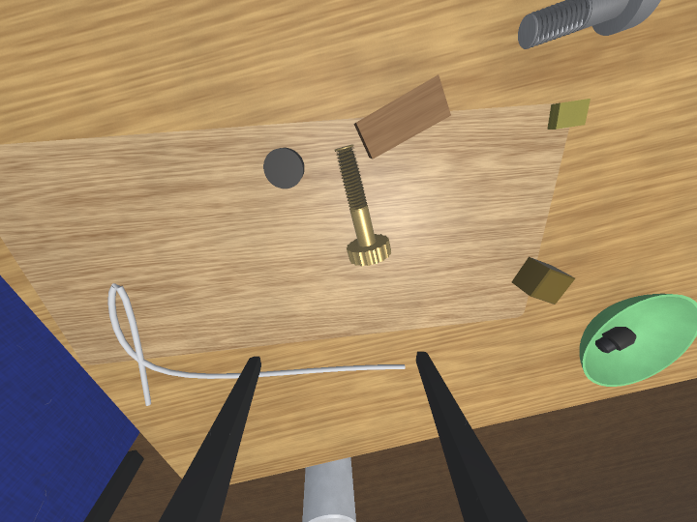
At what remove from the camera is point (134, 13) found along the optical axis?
0.579 ft

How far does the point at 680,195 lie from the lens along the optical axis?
0.865 ft

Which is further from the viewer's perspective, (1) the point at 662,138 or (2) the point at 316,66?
(1) the point at 662,138

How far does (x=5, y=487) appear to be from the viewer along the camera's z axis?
338 mm

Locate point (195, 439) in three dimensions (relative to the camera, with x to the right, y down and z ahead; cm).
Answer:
(-20.1, 23.4, 35.0)

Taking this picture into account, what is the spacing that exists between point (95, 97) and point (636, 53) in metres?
0.412

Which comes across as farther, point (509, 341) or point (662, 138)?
point (509, 341)

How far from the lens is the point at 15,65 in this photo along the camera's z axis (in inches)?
7.19

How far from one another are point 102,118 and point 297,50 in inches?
6.05

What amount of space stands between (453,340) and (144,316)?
0.336 meters

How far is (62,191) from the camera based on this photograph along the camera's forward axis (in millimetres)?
217

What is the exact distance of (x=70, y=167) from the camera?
0.210m

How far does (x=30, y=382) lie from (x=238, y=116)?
506 mm

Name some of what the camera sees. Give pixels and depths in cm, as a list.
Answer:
- cube (542,280): 25.4 cm
- bolt (360,215): 21.7 cm
- block (404,118): 19.9 cm
- cap (284,167): 20.6 cm
- plug (616,339): 30.8 cm

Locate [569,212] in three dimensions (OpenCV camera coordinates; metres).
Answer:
(0.216, -0.048, 0.261)

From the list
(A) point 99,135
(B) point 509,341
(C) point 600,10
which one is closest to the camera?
(C) point 600,10

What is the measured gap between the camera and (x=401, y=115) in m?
0.198

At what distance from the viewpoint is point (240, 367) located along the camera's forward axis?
307 millimetres
